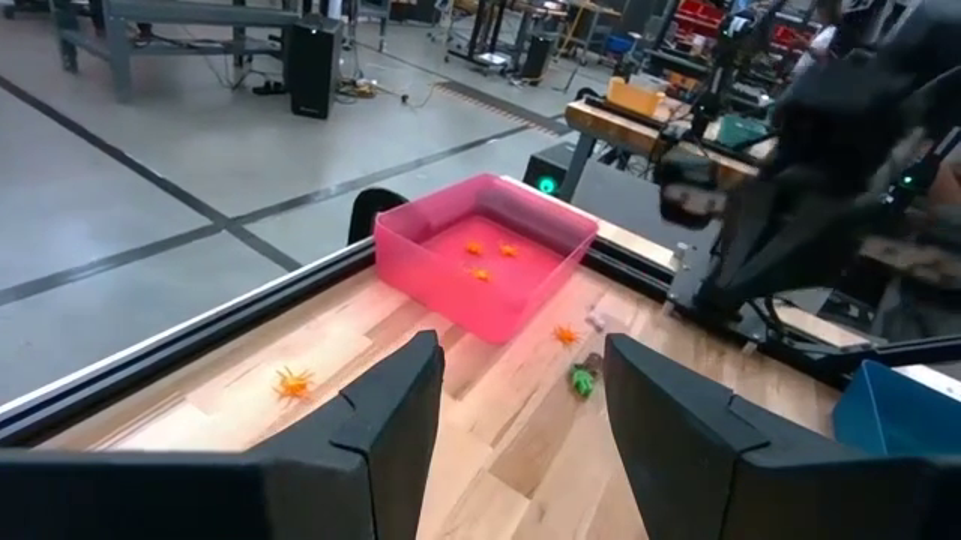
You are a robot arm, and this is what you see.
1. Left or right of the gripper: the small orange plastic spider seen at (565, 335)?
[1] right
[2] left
[1] right
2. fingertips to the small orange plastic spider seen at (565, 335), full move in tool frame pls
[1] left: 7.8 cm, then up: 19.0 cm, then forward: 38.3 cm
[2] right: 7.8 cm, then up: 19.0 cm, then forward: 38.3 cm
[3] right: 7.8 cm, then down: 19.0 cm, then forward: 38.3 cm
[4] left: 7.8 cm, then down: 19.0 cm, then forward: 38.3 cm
[3] right: 7.8 cm, then down: 19.0 cm, then forward: 38.3 cm
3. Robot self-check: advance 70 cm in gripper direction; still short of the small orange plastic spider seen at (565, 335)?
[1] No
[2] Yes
[1] No
